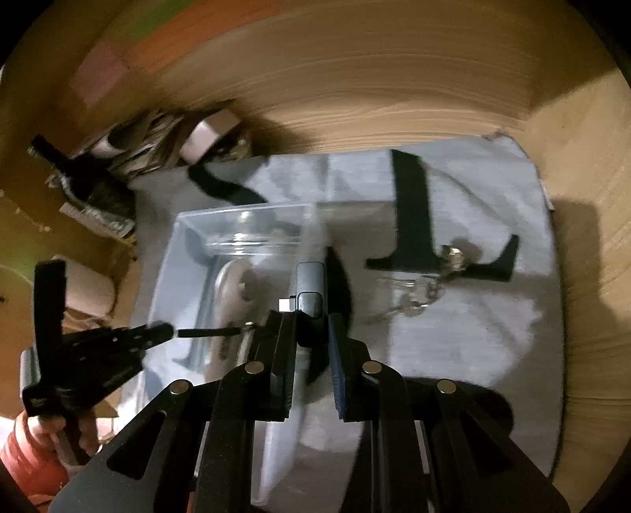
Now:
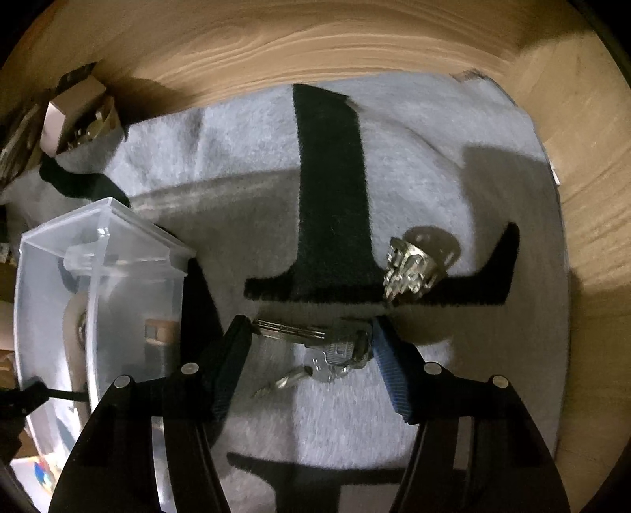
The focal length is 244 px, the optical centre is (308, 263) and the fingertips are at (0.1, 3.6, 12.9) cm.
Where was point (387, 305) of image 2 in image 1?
[442, 275]
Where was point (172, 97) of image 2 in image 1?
[294, 138]
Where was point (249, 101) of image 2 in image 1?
[362, 156]
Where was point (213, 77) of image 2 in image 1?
[327, 129]
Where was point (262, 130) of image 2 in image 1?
[372, 176]
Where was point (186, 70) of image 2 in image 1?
[308, 121]
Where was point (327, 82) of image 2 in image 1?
[406, 145]
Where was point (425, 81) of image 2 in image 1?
[465, 145]
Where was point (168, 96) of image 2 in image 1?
[290, 136]
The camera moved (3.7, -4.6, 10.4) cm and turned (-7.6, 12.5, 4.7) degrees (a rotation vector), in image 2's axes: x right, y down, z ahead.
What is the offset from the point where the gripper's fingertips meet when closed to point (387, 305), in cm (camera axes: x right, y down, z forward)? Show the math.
In image 1: (442, 275)
Lens distortion: large, but it mostly cancels out here
Corrected for the turn = (442, 275) rotated by (7.6, -12.5, -4.7) degrees = (379, 235)
Parallax in y = 235 - 305 = -70 px
Pixels from centre = 235 - 263 = -28 px
Depth = (focal length * move down - pixels from centre * move ahead) / parallax = (244 * (-4.6) - (-28) * 10.4) / (-70) = (-1122.4 - (-291.2)) / (-70) = -831.2 / (-70) = 11.9 cm
Right of the camera: about 4.1 cm
Down from the camera: about 2.1 cm
From the fingertips = (right, down, depth) - fingertips = (4.1, 2.1, 11.9) - (0.1, 3.6, 12.9) = (4.0, -1.5, -1.0) cm
Between the fingers? maybe
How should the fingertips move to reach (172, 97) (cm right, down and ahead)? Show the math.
In image 1: (294, 138)
Lens distortion: too large to triangulate
Estimated depth: about 17.9 cm
Right of the camera: about -14.0 cm
Down from the camera: about -17.2 cm
From the fingertips = (right, down, depth) - fingertips = (-14.0, -17.2, 17.9) - (0.1, 3.6, 12.9) = (-14.1, -20.8, 5.0) cm
Between the fingers? no
